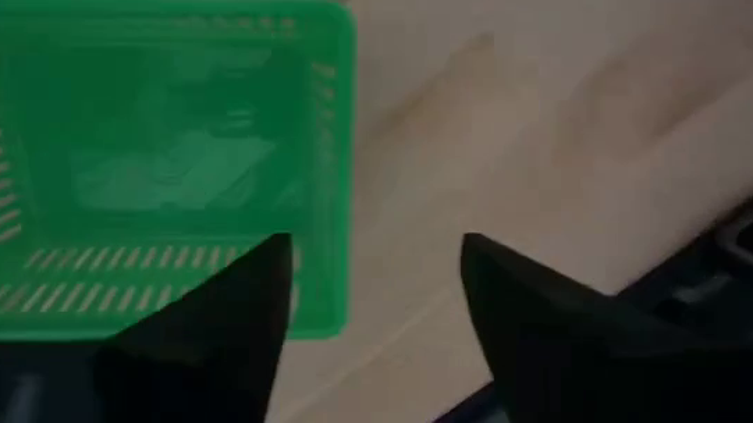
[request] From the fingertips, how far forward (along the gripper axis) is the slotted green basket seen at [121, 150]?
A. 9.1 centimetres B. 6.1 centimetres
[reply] A.
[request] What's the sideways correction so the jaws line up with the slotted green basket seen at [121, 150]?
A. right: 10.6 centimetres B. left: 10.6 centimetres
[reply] B.
